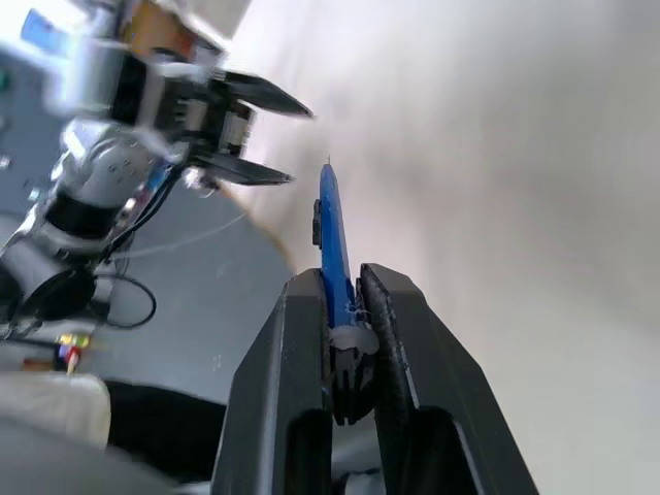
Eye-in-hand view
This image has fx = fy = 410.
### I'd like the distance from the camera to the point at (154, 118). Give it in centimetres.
23.6 centimetres.

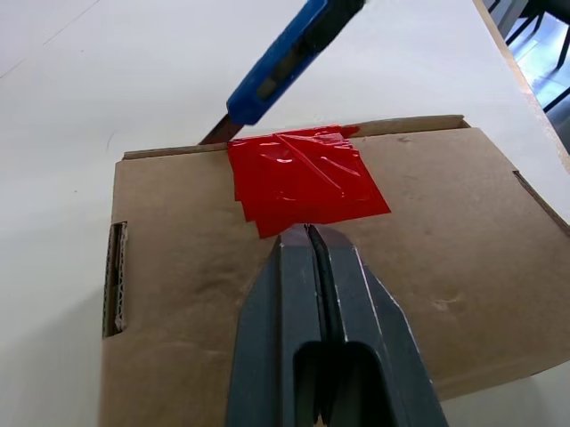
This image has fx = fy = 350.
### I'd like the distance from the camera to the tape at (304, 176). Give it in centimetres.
12.4 centimetres.

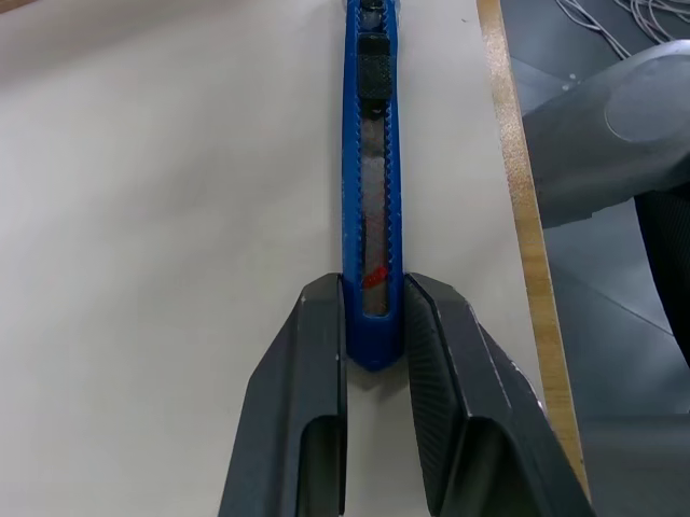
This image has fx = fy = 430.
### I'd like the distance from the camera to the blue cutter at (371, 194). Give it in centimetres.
10.6 centimetres.

